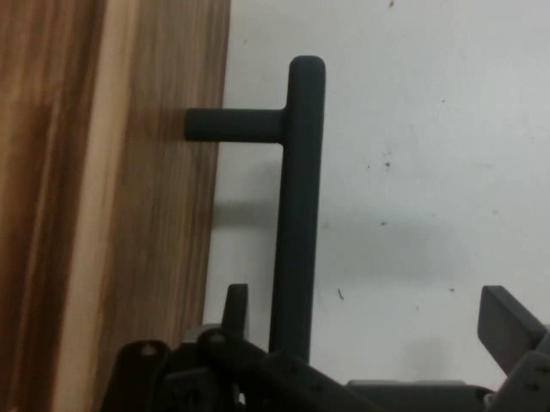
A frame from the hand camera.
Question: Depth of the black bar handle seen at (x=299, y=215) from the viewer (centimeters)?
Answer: That's 19.2 cm.

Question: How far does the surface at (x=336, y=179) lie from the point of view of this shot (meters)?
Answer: Approximately 0.273 m.

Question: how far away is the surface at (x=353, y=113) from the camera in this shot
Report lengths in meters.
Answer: I'd say 0.280 m.

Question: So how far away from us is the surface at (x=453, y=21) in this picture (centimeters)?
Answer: Around 28.2 cm.

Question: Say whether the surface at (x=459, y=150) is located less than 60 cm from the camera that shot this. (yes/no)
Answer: Yes

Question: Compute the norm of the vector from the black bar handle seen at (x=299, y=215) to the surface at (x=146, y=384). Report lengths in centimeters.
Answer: Roughly 9.8 cm in a straight line.

